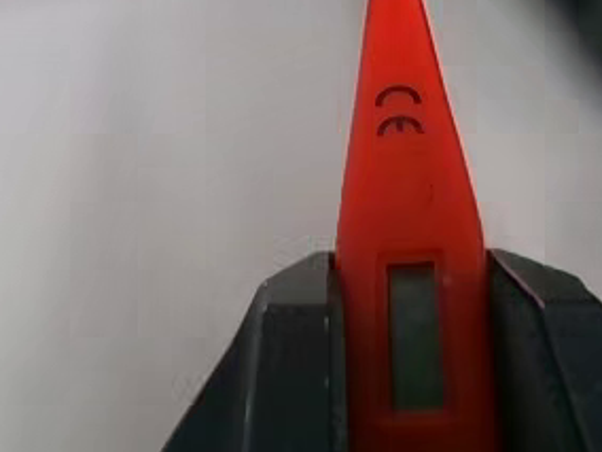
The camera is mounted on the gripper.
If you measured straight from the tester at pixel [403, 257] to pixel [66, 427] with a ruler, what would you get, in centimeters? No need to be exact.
About 7 centimetres.
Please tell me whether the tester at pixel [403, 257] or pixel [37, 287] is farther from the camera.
Pixel [37, 287].
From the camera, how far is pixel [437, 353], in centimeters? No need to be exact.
About 8 centimetres.
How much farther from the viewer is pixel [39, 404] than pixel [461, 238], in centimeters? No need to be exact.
About 4 centimetres.
